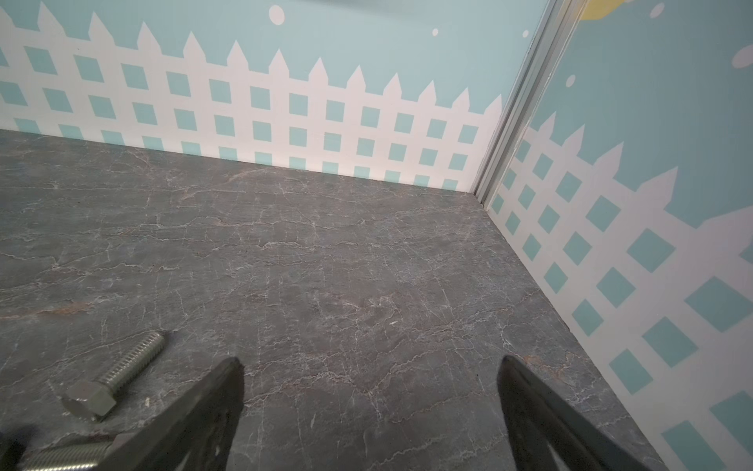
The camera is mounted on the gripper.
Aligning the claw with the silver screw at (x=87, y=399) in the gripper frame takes 162 millimetres to the left and 66 millimetres down.
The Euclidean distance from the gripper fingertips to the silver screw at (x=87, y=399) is 178 millimetres.
